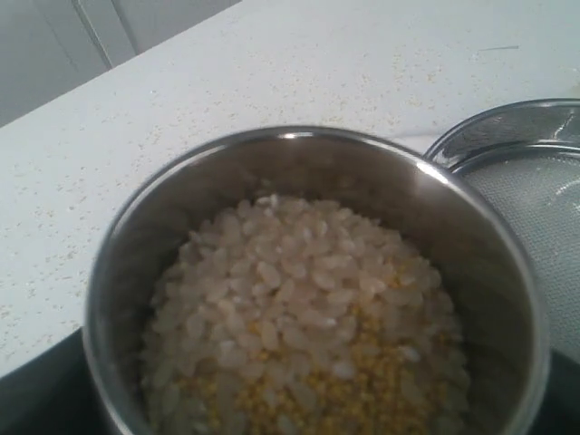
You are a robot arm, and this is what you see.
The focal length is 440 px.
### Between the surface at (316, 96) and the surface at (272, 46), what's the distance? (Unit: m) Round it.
0.10m.

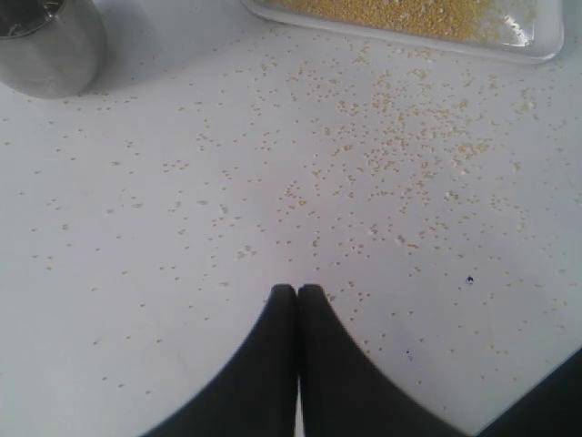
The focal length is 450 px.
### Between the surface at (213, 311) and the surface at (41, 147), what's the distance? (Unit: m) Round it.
0.15m.

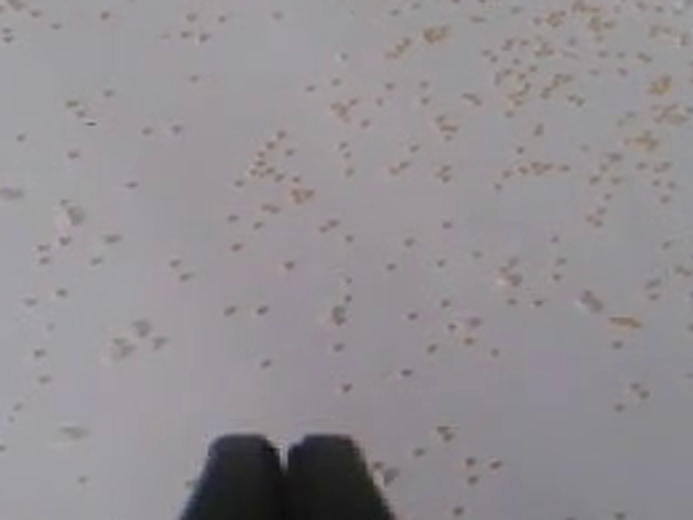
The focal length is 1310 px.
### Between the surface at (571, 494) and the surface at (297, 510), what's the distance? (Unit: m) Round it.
0.20m.

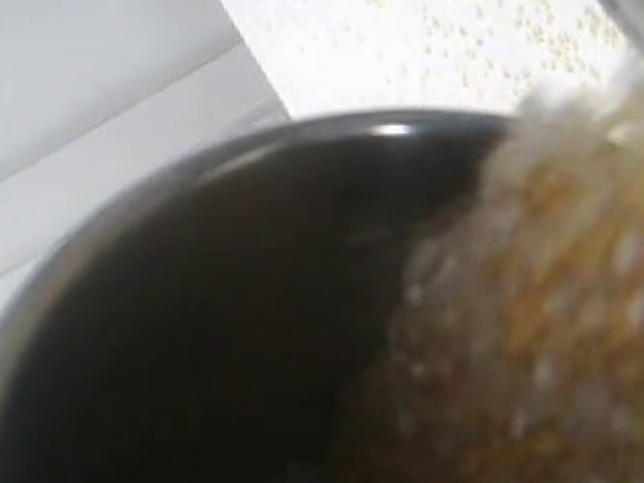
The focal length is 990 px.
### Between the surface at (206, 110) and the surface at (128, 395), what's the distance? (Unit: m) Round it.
0.82m.

